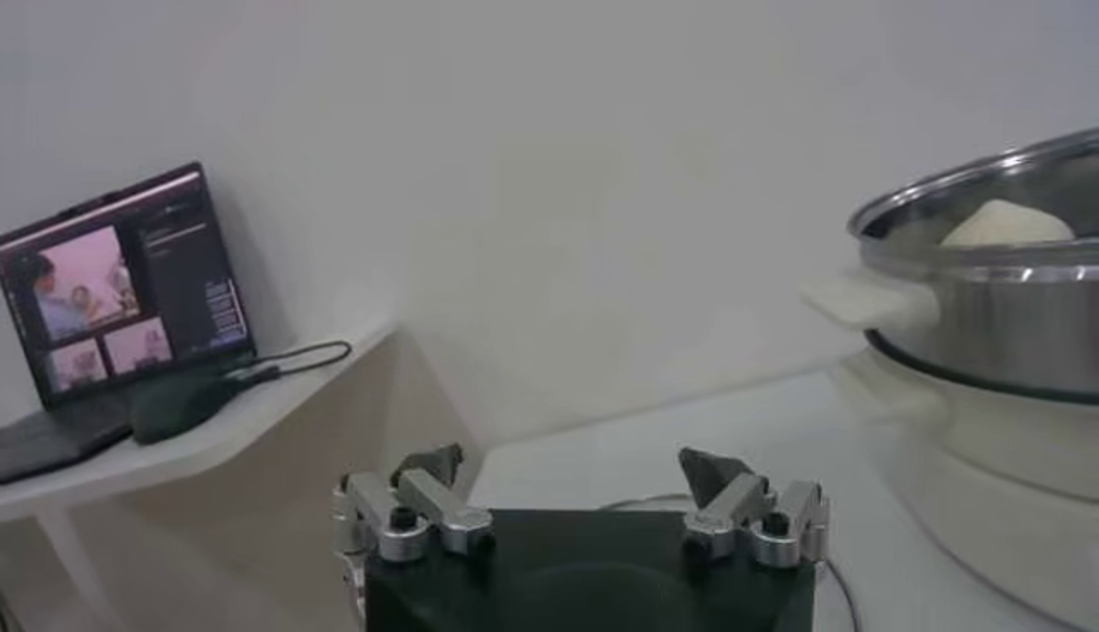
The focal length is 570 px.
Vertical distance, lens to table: 31.6 centimeters
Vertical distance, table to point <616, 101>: 36.2 centimeters
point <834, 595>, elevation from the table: 0.0 centimeters
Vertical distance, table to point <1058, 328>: 18.5 centimeters
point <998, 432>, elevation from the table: 12.2 centimeters
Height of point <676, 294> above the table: 13.1 centimeters
